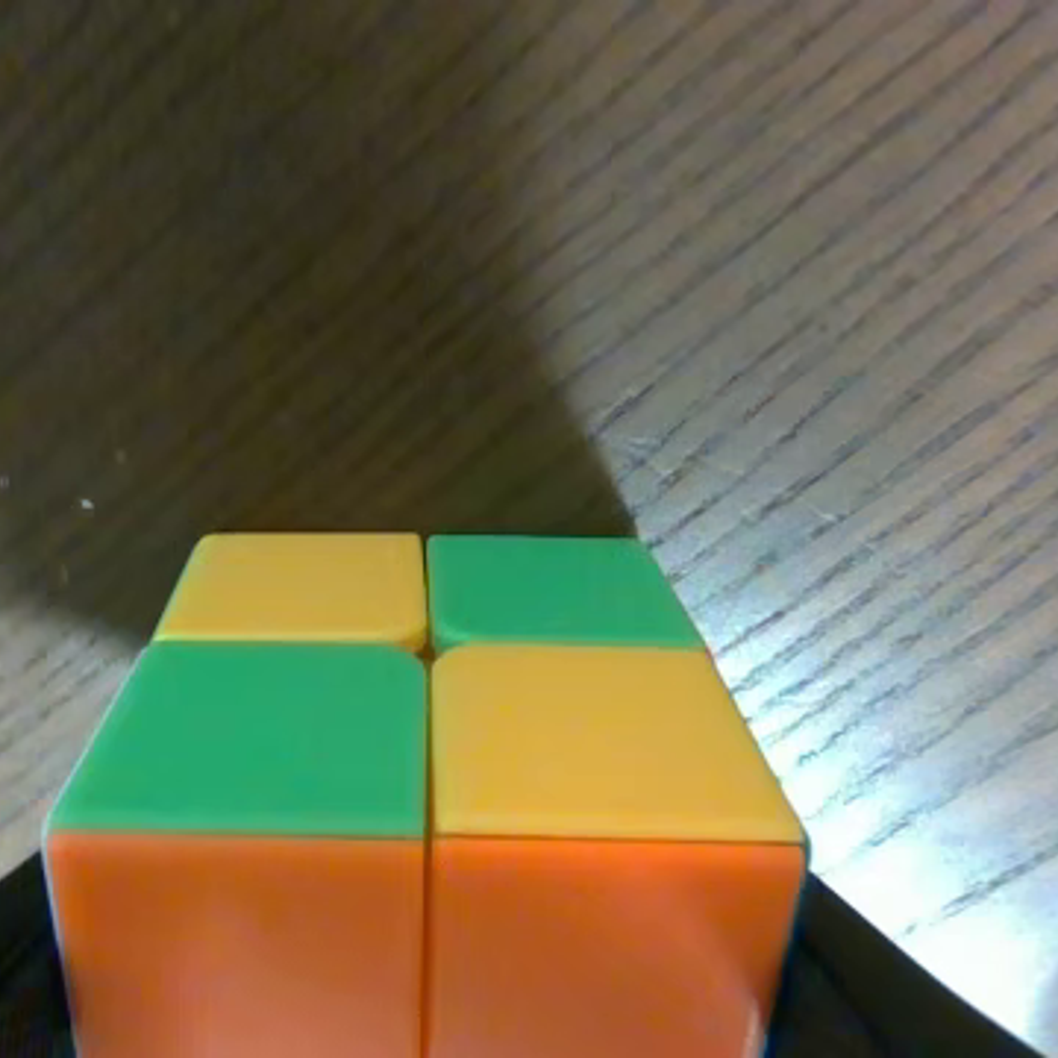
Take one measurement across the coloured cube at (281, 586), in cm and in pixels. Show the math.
Actual size ≈ 2.4 cm
Endpoints: (180, 581), (423, 593)
Size in pixels = √((423 − 180)² + (593 − 581)²) = 243 px
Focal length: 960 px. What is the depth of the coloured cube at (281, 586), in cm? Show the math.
Depth = focal length × actual size / size in pixels = 960 × 2.4 / 243 = 9.5 cm
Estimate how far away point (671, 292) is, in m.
0.10
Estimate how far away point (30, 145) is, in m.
0.09
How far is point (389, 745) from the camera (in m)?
0.07
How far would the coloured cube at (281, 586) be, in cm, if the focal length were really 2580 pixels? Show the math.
Depth = focal length × actual size / size in pixels = 2580 × 2.4 / 243 = 25.5 cm
